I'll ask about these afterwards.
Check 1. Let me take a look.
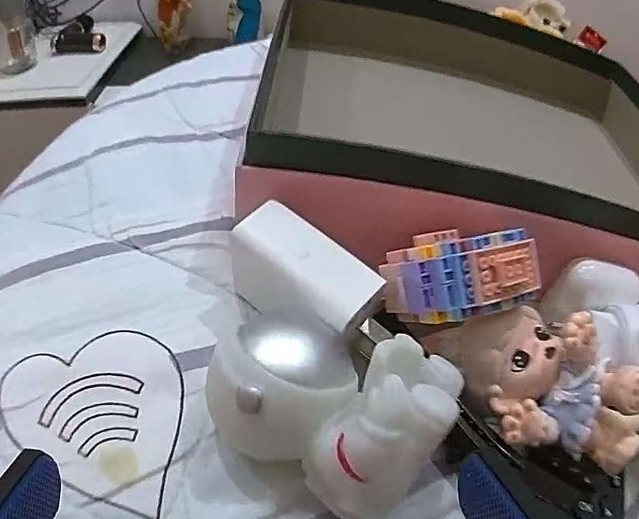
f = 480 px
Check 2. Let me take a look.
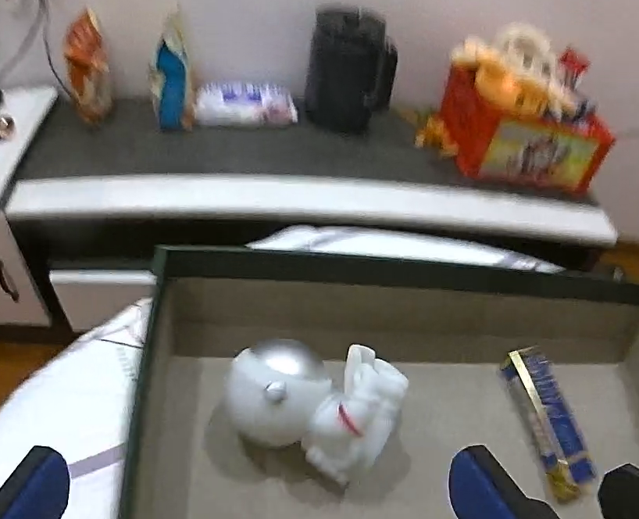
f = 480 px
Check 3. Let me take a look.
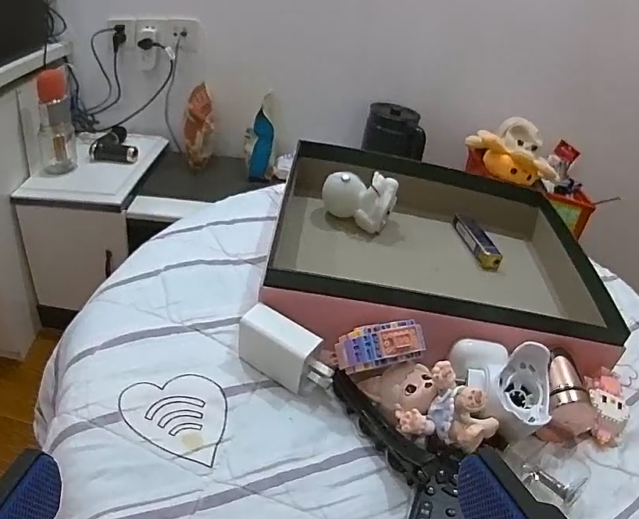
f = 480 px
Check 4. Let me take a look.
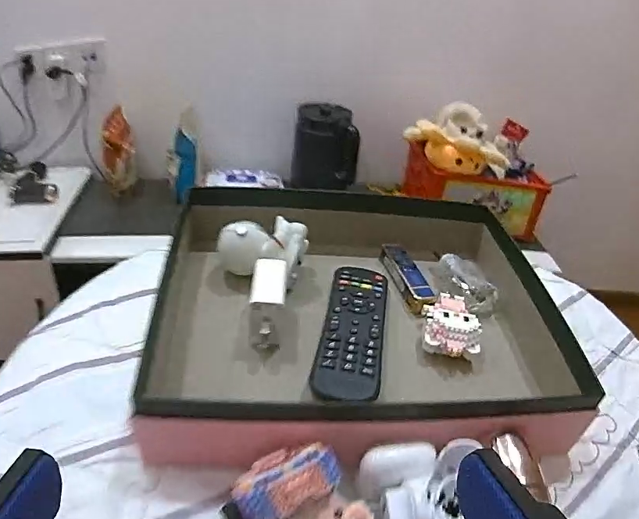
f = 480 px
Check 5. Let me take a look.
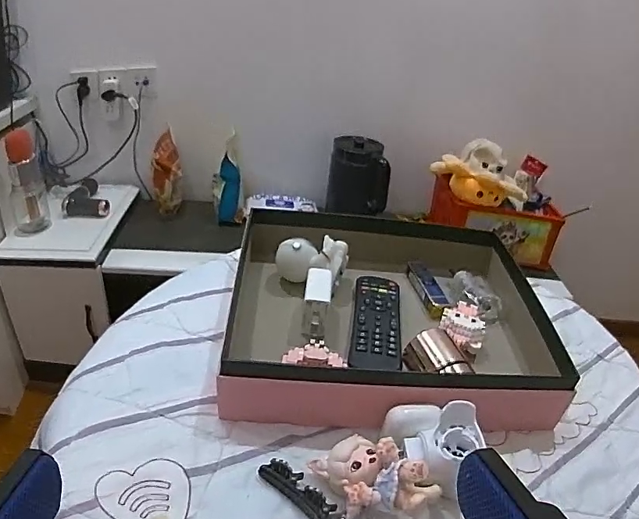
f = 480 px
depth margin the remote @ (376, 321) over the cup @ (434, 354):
2.6 in.
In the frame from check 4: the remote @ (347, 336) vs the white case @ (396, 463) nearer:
The white case.
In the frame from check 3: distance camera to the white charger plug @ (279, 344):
11.2 in.
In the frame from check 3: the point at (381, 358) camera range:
10.6 in.
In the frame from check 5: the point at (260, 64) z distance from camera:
46.3 in.
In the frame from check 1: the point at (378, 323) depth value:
6.0 in.
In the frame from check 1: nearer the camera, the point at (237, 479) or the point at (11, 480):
The point at (11, 480).
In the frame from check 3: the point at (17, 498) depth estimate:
2.9 in.
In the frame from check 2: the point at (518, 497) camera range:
3.3 in.
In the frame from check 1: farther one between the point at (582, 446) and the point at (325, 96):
The point at (325, 96).
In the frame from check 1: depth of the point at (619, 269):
6.8 in.
